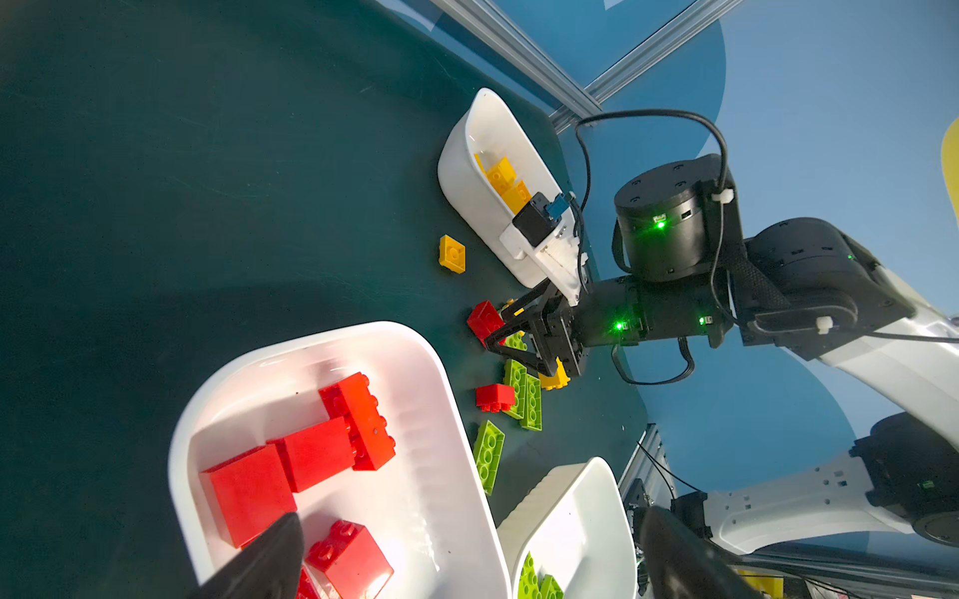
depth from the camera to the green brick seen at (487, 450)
The camera depth at the green brick seen at (487, 450) is 0.349 m.
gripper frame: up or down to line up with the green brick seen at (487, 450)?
In gripper coordinates, the vertical direction toward the green brick seen at (487, 450) is down.
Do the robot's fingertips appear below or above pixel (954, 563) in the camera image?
In the camera image, the robot's fingertips are above pixel (954, 563).
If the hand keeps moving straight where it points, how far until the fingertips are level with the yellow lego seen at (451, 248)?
Moving straight along its axis, the tool tip reaches the level of the yellow lego seen at (451, 248) after 0.308 m.
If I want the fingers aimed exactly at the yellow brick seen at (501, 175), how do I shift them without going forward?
The end effector points straight at the yellow brick seen at (501, 175) after shifting 0.043 m to the right and 0.050 m up.
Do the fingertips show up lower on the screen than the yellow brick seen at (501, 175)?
Yes.
